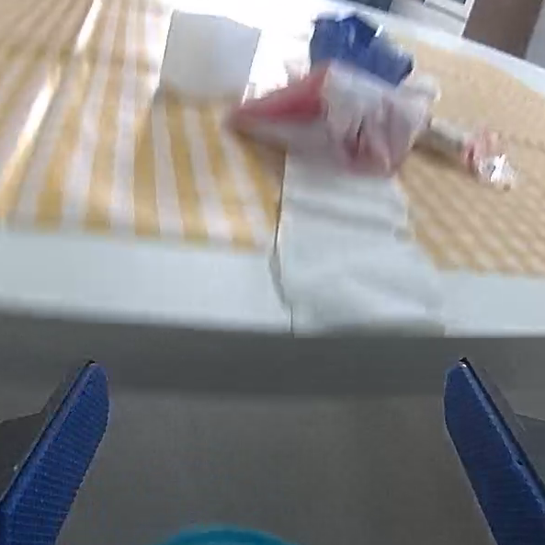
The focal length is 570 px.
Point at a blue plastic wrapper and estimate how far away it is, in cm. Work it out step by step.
Location: (341, 39)
Endpoints: (312, 33), (413, 60)
Size in the image = √((413 - 312)² + (60 - 33)²) = 105 px
Actual size ≈ 9.6 cm
Distance = focal length · actual size / size in the image = 570 · 9.6 / 105 = 52.1 cm
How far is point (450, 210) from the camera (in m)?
0.318
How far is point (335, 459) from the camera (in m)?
1.013
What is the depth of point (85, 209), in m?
0.218
